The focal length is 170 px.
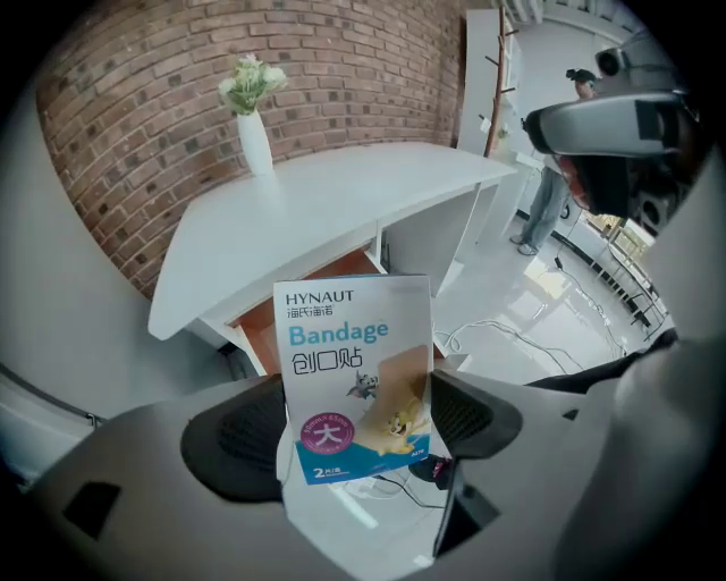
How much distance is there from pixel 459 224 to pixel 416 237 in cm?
27.1

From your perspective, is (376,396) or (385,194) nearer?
(376,396)

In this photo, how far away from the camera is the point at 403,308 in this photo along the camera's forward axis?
3.24 inches

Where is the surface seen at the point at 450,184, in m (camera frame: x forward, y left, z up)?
(0.279, -0.177, 0.207)

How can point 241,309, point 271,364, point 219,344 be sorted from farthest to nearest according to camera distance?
point 219,344 > point 271,364 > point 241,309

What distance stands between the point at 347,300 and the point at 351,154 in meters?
0.633

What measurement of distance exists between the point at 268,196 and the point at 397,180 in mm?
237

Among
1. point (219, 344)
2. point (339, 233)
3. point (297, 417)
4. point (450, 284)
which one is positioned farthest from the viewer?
point (450, 284)

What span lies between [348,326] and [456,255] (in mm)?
1213

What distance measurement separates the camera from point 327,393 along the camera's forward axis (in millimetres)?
75

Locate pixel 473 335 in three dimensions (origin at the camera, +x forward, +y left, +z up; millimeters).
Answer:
(832, -629, -248)

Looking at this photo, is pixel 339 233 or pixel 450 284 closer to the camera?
pixel 339 233

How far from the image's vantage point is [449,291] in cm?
102.4

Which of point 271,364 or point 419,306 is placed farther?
point 271,364

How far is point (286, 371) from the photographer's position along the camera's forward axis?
73mm

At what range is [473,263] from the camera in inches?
45.96

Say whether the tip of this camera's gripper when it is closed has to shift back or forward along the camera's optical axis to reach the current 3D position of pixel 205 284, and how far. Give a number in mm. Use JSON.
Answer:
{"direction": "forward", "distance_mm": 28}

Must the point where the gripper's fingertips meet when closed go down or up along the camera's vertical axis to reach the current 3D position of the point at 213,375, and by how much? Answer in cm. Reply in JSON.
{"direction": "down", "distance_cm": 37.1}

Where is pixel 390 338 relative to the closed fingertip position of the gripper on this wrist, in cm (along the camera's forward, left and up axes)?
(-3.0, -0.7, 3.0)

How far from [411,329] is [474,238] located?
3.582 feet

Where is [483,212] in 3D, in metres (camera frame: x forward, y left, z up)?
(0.750, -0.660, 0.416)

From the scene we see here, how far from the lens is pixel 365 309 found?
0.078 m

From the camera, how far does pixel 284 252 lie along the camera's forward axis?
156mm

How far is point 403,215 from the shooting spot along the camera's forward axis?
0.332m

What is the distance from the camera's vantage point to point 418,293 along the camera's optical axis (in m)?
0.085

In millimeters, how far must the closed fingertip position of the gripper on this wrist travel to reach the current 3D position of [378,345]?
41

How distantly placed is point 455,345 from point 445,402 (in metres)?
0.904
